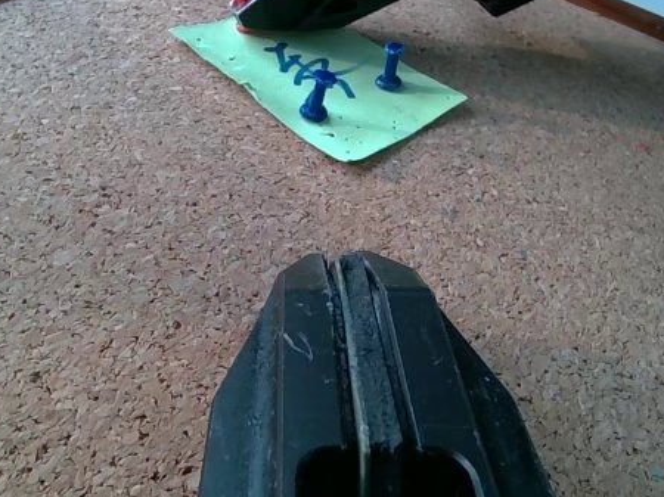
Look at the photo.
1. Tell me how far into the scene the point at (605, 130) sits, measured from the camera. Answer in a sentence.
Relative to the camera, the point at (605, 130) sits at a depth of 0.179 meters.
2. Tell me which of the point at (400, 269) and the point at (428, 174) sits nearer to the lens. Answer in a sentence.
Between the point at (428, 174) and the point at (400, 269), the nearer to the camera turns out to be the point at (400, 269).
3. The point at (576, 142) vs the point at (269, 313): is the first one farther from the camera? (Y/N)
Y.
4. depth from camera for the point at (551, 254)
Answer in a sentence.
The point at (551, 254) lies at roughly 0.137 meters from the camera.
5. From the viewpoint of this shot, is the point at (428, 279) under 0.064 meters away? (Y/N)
N.
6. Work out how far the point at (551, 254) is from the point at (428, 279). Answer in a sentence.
The point at (428, 279) lies at a distance from the point at (551, 254) of about 0.033 meters.
